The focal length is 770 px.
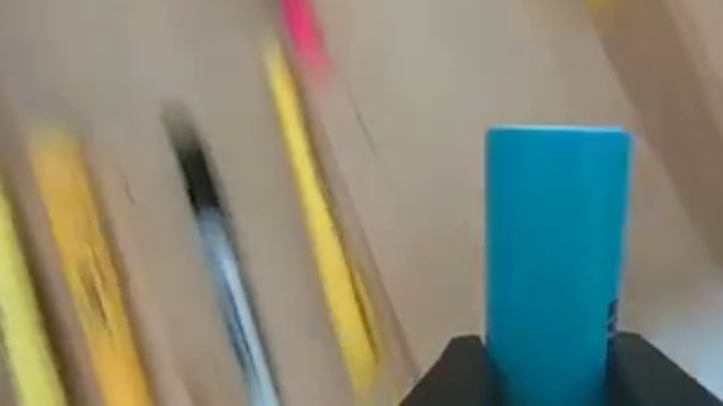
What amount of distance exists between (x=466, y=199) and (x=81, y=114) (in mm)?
163

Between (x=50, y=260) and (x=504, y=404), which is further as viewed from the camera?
(x=50, y=260)

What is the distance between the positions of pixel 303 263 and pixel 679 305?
0.145m

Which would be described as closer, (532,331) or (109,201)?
(532,331)

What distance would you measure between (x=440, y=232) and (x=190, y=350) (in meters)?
0.113

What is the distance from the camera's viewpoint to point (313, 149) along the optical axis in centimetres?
30.7

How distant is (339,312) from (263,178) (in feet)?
0.201

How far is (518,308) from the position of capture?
0.304 ft

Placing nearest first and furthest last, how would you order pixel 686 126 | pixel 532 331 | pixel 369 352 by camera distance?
pixel 532 331
pixel 686 126
pixel 369 352

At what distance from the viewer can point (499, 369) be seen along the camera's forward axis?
9.4 centimetres

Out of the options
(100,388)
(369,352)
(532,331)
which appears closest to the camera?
(532,331)

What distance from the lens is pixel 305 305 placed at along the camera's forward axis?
0.306 meters

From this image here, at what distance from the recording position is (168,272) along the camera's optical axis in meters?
0.321

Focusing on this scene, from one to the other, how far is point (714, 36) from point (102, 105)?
24.2cm

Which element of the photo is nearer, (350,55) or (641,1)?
(641,1)

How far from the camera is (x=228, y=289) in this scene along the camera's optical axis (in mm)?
313

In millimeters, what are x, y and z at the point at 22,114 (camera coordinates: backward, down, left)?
(-340, -36, 138)

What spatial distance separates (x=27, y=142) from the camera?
1.112 feet

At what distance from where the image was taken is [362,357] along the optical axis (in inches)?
11.69

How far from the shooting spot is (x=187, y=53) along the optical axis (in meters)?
0.322

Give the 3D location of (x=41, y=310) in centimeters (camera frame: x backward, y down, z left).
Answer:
(-33.3, 4.5, 13.0)

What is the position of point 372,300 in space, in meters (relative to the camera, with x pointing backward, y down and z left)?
(-0.299, 0.038, -0.005)

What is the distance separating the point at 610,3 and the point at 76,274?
238 millimetres
